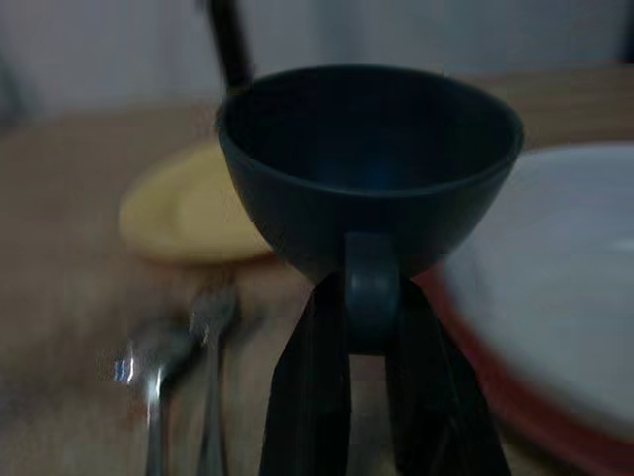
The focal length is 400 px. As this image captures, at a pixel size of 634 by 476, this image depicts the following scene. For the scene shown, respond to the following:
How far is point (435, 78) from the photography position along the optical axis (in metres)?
0.151

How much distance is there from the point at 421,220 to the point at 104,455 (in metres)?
0.159

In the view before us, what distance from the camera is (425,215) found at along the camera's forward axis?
0.314ft

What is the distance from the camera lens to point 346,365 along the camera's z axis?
2.78 inches

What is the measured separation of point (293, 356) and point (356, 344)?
16 mm

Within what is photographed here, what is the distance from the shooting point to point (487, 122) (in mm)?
134

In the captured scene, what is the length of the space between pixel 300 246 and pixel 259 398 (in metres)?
0.093

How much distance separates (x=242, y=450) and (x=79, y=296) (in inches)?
7.02

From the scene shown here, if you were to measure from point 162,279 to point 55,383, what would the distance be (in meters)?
0.084

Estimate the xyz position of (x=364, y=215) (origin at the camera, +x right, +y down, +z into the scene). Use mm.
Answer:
(11, -4, 95)

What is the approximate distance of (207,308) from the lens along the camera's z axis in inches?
8.85

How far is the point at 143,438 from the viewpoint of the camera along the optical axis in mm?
164

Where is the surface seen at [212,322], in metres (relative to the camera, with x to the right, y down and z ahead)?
(-0.056, 0.048, 0.215)

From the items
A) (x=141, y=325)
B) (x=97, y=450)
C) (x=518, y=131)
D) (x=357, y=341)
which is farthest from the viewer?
(x=141, y=325)

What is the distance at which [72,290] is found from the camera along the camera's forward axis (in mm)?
274

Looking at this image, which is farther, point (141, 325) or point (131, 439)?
point (141, 325)

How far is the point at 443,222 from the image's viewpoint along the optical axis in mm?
100

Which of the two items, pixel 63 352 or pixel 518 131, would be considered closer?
pixel 518 131

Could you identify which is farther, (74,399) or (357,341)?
(74,399)

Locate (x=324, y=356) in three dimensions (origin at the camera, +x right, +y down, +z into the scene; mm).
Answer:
(1, 22, 71)

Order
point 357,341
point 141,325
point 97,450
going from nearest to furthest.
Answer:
point 357,341 < point 97,450 < point 141,325

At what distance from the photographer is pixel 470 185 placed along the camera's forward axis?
0.310ft
